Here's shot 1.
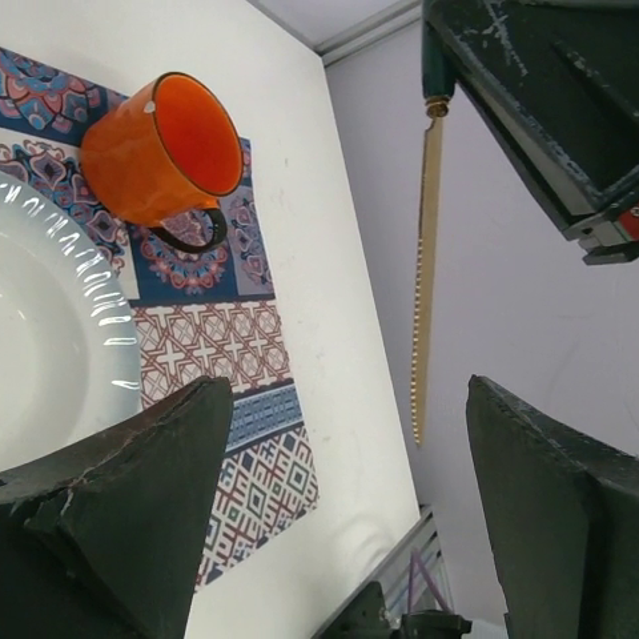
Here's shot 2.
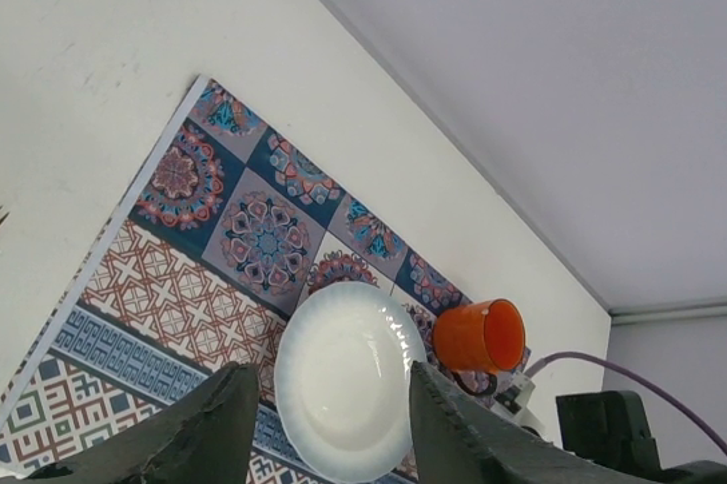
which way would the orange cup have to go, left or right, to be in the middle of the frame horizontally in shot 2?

Left

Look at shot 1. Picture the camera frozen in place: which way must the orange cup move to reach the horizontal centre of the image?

Right

